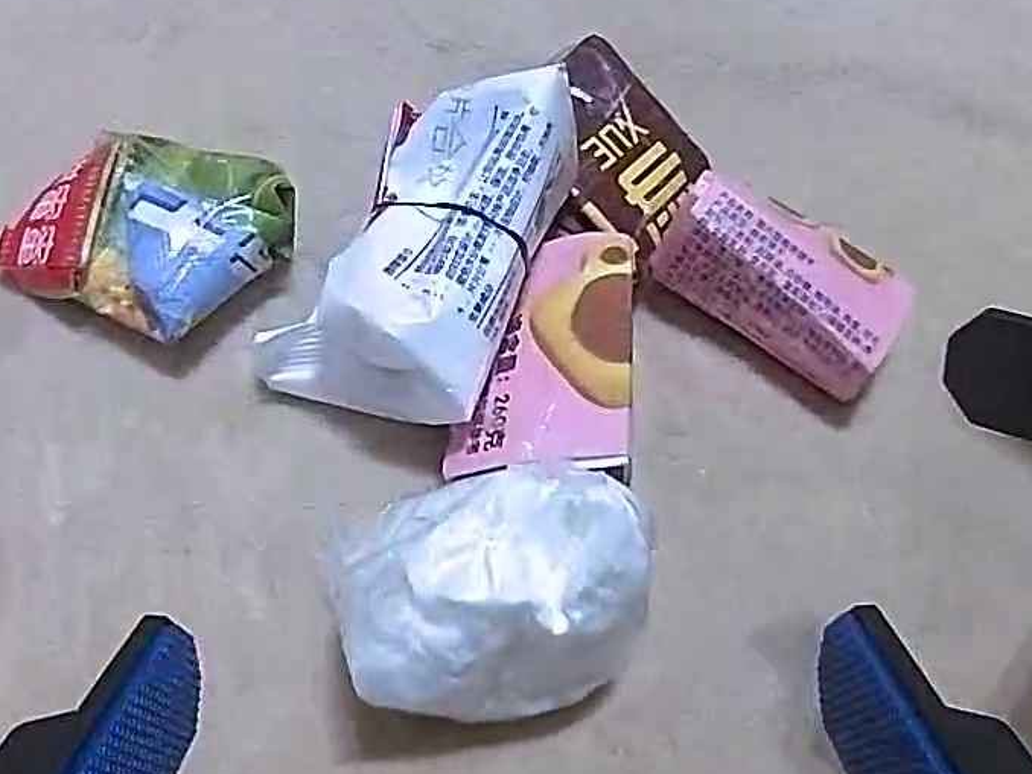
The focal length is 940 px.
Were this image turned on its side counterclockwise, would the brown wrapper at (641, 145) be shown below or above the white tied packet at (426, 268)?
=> Above.
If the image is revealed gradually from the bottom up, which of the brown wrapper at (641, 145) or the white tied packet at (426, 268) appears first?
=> The white tied packet.
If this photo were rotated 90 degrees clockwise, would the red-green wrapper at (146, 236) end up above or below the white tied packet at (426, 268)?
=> Above.
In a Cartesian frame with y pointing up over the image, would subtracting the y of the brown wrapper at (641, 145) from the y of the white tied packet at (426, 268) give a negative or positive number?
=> Negative.
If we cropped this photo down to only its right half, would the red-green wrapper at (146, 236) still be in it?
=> No.
